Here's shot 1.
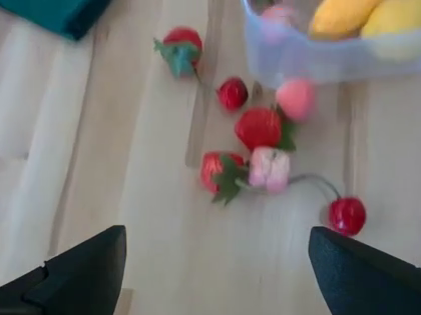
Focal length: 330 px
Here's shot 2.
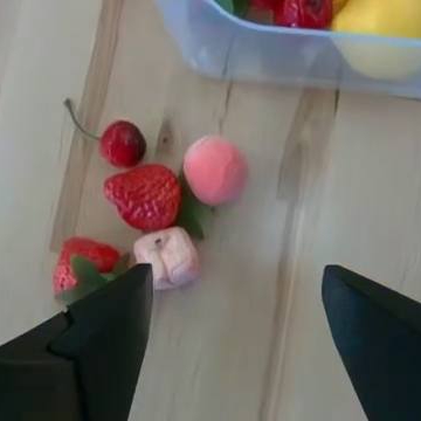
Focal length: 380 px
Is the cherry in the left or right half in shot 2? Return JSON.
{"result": "left"}
